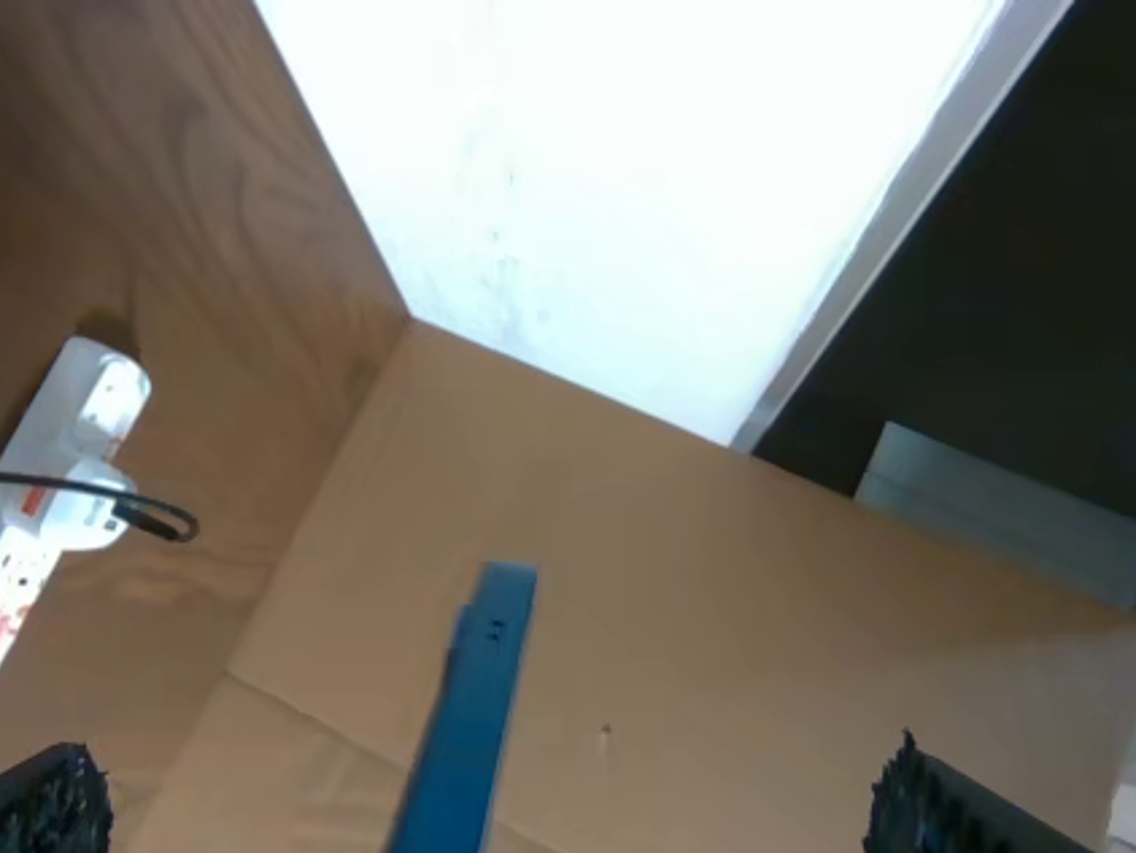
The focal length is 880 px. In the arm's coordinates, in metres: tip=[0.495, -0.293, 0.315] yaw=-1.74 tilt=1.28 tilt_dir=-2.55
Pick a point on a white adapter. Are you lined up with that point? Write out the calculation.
White adapter: pixel (28, 522)
Spot straight below the gripper: left of the image
Gap right in the image ≈ 0.025 m
Gap up in the image ≈ -0.317 m
Image right, in the arm's axes = (cos(yaw), sin(yaw)) = (cos(-1.74), sin(-1.74)) = (-0.168, -0.986)
Image up, in the arm's axes = (-sin(yaw), cos(yaw)) = (0.986, -0.168)
Move = gap right × image right + gap up × image up = 0.025 × (-0.168, -0.986) + (-0.317) × (0.986, -0.168) = (-0.317, 0.029) m
Goal = tip + move = (0.495, -0.293) + (-0.317, 0.029) = (0.178, -0.264) m
Length of the move = √((-0.317)² + 0.029²) = 0.318 m
Lined up (within 0.02 m)? 0.318 ≥ 0.02, so no
